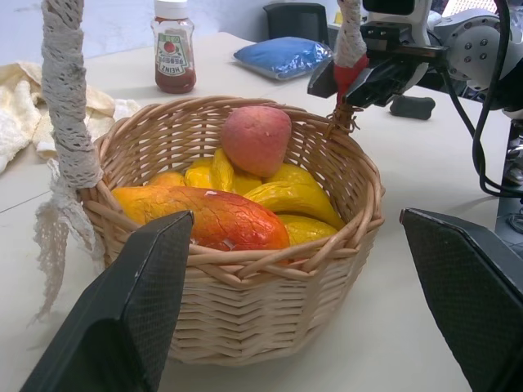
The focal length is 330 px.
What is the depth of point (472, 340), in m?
0.07
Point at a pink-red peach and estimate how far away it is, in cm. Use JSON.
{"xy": [256, 139], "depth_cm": 25.8}
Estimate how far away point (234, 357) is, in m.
0.18
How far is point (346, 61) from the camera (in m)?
0.21
